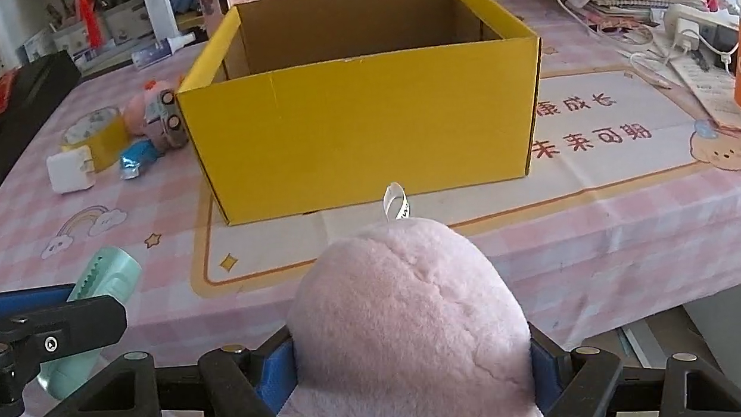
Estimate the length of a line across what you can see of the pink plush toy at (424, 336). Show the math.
Real size ≈ 6.5 cm
Endpoints: (288, 323), (529, 347)
Apparent size = √((529 − 288)² + (347 − 323)²) = 242 px
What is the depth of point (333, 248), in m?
0.12
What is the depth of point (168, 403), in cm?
7.7
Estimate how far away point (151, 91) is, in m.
0.43
